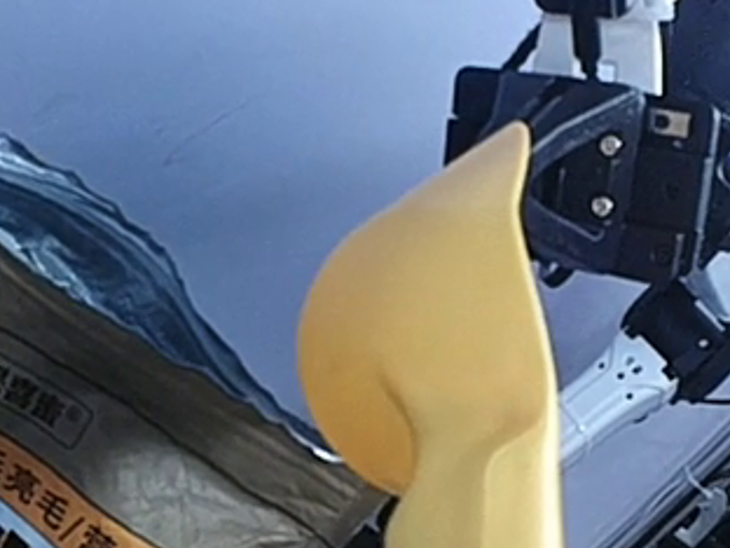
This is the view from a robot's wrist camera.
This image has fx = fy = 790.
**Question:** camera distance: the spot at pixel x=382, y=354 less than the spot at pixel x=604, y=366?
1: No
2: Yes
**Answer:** 2

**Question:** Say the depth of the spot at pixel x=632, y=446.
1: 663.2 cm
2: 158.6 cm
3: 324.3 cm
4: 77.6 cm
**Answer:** 4

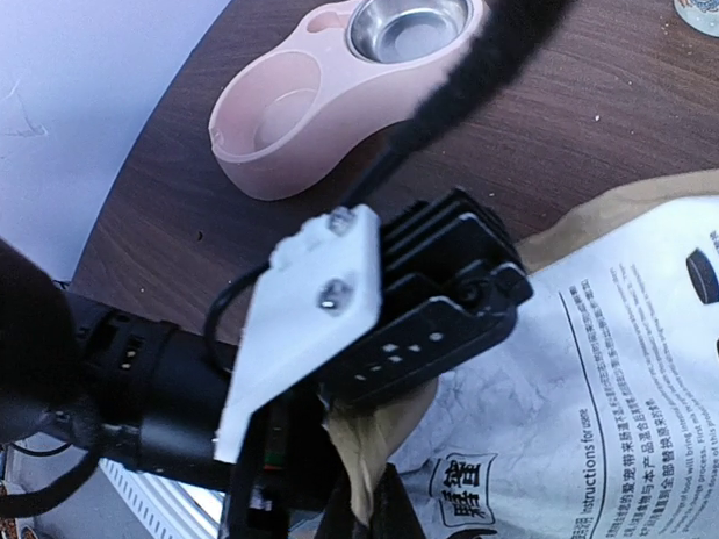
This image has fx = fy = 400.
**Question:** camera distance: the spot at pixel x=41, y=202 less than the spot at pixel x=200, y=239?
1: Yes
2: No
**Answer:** 2

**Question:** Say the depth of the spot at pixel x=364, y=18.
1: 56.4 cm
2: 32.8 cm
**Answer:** 2

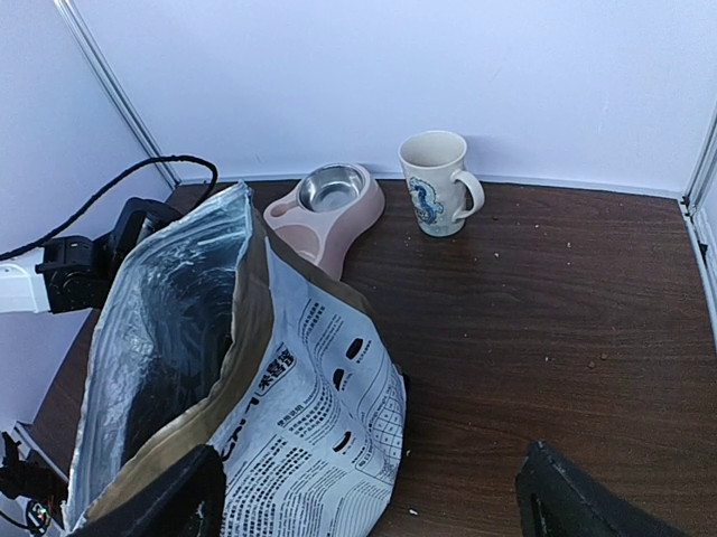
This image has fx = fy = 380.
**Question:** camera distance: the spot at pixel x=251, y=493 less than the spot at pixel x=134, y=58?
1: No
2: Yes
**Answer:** 2

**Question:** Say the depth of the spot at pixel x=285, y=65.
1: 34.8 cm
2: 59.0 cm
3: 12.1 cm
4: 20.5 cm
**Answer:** 2

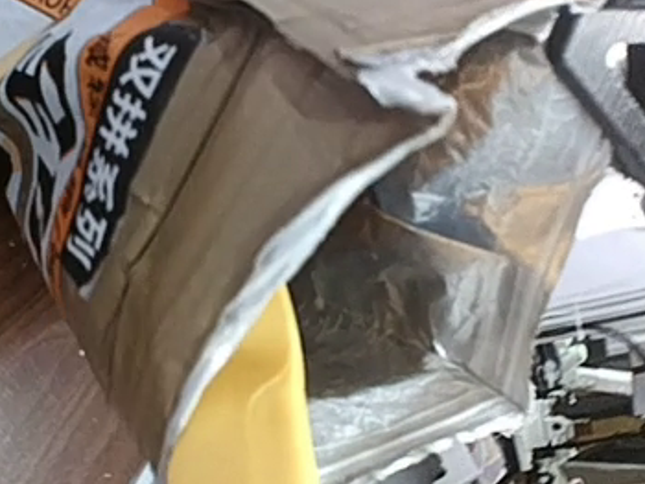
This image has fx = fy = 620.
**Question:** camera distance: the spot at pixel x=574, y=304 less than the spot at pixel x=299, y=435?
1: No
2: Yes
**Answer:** 1

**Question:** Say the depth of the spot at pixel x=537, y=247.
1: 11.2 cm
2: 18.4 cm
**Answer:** 2

